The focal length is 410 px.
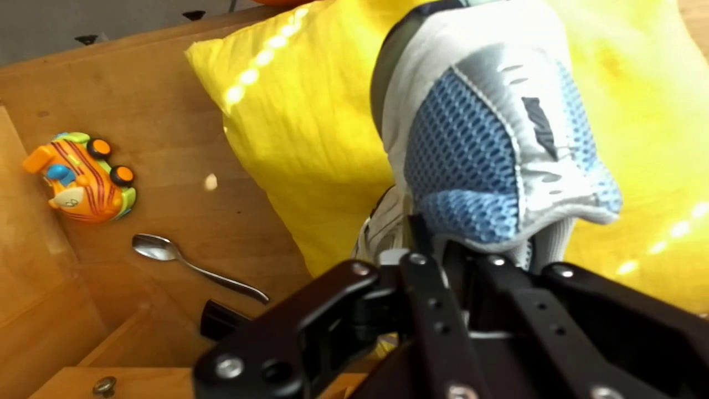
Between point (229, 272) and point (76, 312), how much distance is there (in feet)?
0.820

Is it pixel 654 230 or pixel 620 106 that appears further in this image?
pixel 654 230

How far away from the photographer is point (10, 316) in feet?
1.724

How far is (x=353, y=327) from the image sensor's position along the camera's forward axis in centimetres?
12.1

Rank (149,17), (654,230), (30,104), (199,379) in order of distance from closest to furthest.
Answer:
(199,379) → (654,230) → (30,104) → (149,17)

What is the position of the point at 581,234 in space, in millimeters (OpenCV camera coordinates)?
(184, 28, 334)

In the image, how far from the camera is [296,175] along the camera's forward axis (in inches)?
14.35

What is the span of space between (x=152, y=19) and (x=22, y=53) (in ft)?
1.685

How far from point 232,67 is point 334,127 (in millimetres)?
108

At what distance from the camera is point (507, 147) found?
13.2 centimetres

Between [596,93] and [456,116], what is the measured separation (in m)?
0.214

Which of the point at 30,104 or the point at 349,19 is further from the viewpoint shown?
the point at 30,104

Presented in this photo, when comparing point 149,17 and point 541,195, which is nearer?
point 541,195

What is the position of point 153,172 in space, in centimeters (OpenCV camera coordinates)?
(-27.0, -3.8, 53.7)

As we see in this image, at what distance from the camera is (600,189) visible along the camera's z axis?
128 mm

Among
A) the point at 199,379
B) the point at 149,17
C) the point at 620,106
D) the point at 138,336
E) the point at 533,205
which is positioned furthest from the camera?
the point at 149,17

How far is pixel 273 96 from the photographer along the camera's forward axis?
0.350 metres

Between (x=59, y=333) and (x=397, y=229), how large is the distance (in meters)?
0.607

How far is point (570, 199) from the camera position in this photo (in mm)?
127

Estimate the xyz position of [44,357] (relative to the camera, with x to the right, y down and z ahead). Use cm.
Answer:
(-42.8, 21.4, 55.7)

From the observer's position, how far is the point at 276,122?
0.352 m

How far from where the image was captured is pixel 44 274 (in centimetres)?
57.2

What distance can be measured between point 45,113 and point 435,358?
0.639 m
